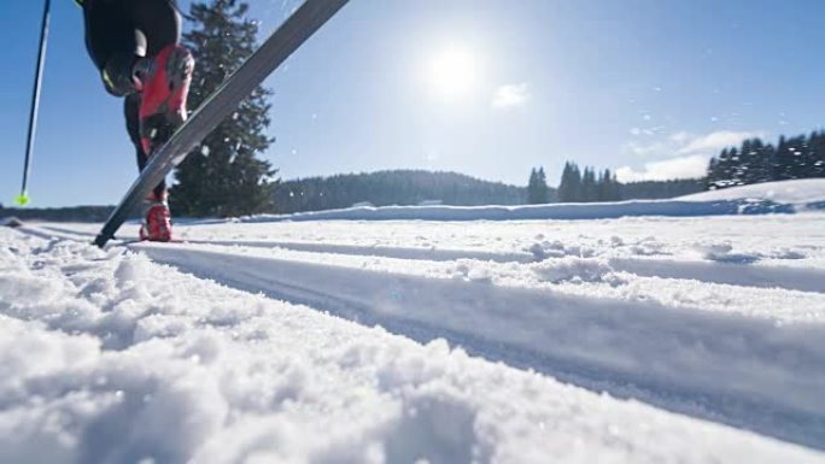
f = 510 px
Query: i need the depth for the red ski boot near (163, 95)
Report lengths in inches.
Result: Roughly 49.0 inches.
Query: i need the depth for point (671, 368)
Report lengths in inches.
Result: Roughly 22.7 inches.
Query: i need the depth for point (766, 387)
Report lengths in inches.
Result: Roughly 21.7 inches.
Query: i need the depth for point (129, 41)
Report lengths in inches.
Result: Roughly 45.7 inches.
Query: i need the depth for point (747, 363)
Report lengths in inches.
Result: Roughly 22.3 inches.
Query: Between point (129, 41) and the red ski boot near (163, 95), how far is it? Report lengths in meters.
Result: Roughly 0.137 meters.
